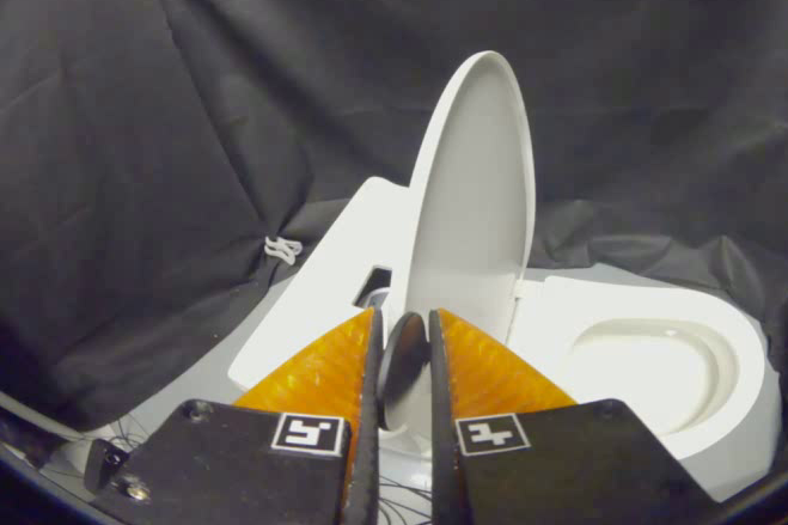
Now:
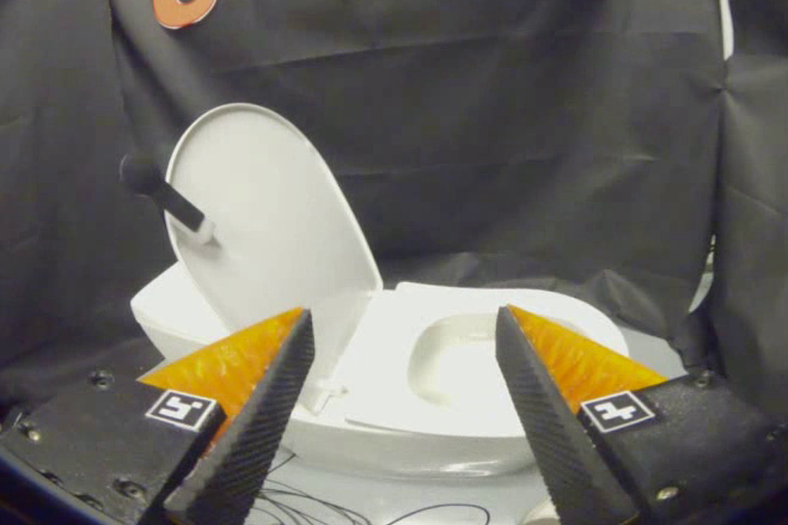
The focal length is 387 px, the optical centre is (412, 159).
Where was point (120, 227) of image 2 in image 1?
[182, 180]
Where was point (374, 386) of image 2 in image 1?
hidden
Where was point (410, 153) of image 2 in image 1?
[547, 93]
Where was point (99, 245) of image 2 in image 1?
[157, 206]
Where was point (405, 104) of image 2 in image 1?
[547, 33]
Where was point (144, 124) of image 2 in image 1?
[201, 57]
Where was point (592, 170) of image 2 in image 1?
[738, 132]
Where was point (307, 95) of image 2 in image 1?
[416, 13]
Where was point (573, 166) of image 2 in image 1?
[721, 126]
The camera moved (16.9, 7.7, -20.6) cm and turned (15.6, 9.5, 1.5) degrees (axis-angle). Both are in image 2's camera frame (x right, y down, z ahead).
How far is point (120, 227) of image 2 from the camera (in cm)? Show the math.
Same point in image 1: (182, 180)
Lens distortion: too large to triangulate
Depth ≈ 101.0 cm
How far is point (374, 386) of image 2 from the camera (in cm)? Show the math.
Same point in image 1: hidden, so can't triangulate
Depth ≈ 46.0 cm
